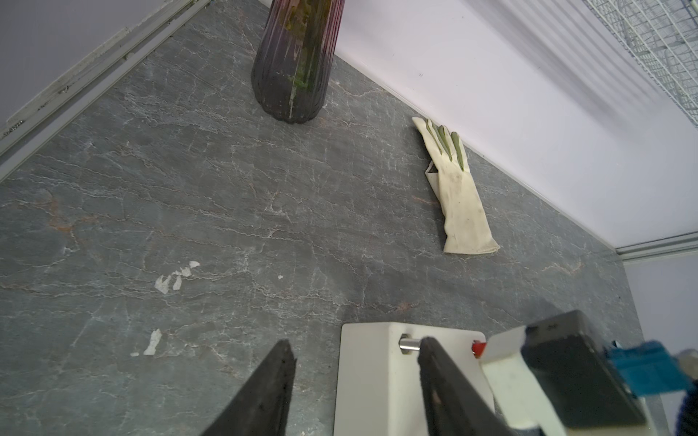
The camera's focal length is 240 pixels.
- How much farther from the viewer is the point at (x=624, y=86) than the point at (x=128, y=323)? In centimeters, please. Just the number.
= 20.5
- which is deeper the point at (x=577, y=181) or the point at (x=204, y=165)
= point at (x=577, y=181)
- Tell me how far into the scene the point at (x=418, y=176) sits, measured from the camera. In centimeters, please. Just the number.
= 43.7
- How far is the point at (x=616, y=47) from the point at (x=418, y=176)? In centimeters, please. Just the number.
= 35.2
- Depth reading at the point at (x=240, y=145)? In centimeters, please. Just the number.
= 31.3
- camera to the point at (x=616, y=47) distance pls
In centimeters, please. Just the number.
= 38.3
